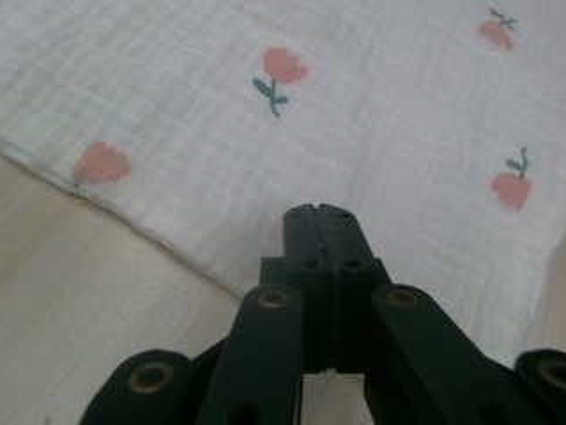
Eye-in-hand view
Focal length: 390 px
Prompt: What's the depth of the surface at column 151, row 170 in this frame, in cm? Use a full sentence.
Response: The camera is separated from the surface at column 151, row 170 by 11.8 cm.

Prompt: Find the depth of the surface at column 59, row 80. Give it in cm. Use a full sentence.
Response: Along the camera's viewing axis, the surface at column 59, row 80 is 12.3 cm out.

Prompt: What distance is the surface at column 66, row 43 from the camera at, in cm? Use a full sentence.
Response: In this image, the depth of the surface at column 66, row 43 is roughly 13.0 cm.

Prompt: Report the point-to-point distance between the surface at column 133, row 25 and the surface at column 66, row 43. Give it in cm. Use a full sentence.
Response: As the crow flies, the surface at column 133, row 25 to the surface at column 66, row 43 is 2.4 cm.

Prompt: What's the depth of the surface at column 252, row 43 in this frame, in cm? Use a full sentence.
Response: Relative to the camera, the surface at column 252, row 43 sits at a depth of 14.7 cm.

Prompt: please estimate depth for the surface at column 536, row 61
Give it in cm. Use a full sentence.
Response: Measured from the camera, the surface at column 536, row 61 is 18.0 cm away.

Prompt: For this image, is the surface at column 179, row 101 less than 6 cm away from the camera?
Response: No

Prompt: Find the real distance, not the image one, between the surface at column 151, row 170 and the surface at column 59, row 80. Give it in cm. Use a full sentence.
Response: The real-world distance between the surface at column 151, row 170 and the surface at column 59, row 80 is approximately 4.4 cm.

